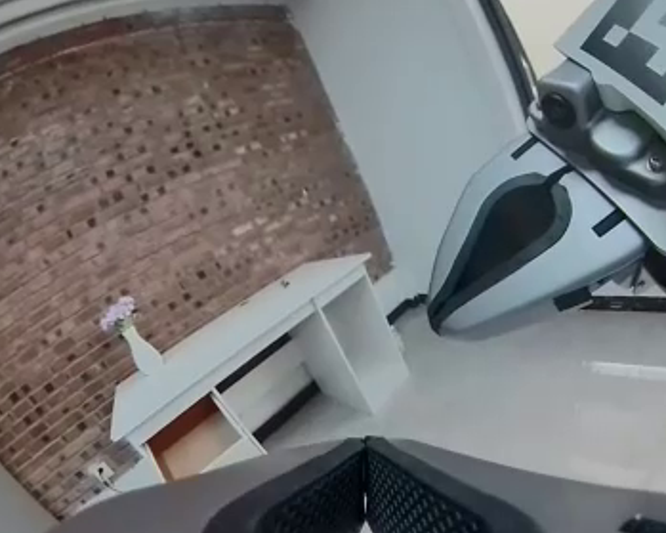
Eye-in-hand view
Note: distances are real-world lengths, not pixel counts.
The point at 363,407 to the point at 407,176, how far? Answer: 1.5 m
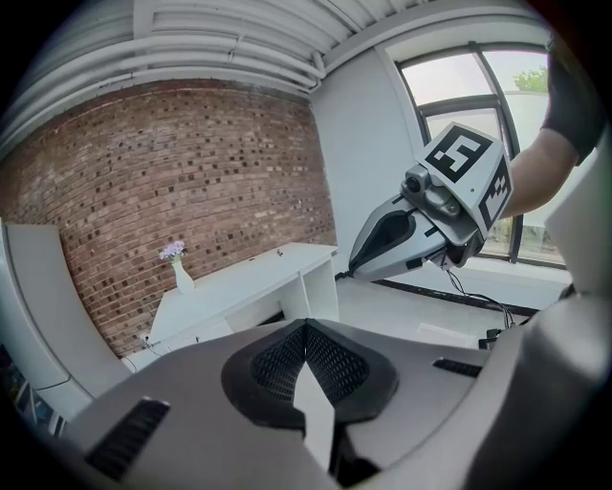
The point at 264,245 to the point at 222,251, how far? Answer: 0.4 m
